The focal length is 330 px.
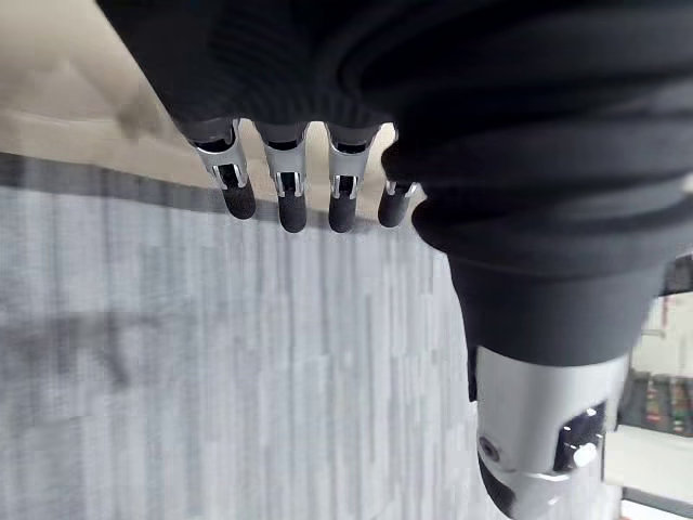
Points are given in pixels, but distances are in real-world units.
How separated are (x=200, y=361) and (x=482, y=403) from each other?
0.59m

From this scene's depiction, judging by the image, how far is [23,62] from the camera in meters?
0.20

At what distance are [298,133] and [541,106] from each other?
3.86 inches

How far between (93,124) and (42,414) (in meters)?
0.39

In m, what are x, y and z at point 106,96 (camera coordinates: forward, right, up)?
(0.244, -0.185, 0.129)

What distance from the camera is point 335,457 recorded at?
833mm

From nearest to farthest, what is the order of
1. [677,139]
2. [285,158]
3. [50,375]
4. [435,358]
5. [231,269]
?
[677,139], [285,158], [50,375], [231,269], [435,358]

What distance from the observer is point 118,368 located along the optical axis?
1.612 ft

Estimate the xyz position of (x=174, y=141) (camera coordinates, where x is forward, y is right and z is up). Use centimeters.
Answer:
(32.8, -18.0, 12.8)

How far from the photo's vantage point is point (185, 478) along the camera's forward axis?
55.8 centimetres

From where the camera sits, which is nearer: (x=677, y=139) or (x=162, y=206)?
(x=677, y=139)

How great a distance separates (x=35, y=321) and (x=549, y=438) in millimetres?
580

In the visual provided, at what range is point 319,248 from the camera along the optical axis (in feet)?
2.67

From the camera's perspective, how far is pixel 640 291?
0.06m

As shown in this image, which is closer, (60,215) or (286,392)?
(60,215)

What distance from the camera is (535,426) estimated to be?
8.0 cm

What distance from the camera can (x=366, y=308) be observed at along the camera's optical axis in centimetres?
93.4

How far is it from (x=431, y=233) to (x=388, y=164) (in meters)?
0.02

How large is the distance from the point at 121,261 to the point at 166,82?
526 millimetres

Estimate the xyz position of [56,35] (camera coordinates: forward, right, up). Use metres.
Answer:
(0.190, -0.176, 0.138)

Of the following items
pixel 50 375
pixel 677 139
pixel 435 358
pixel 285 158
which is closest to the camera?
pixel 677 139

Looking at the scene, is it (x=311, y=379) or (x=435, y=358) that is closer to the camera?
(x=311, y=379)

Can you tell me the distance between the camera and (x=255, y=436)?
663 mm
